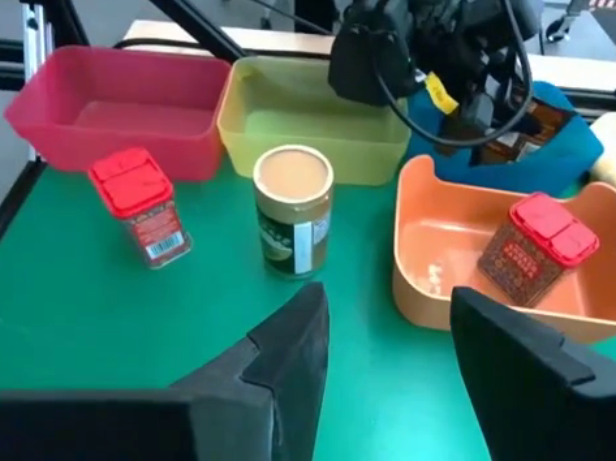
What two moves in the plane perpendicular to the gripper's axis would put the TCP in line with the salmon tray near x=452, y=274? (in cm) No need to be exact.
It's 8 centimetres to the right and 12 centimetres down in the gripper's frame.

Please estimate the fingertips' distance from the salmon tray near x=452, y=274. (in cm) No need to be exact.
Distance is 30 centimetres.

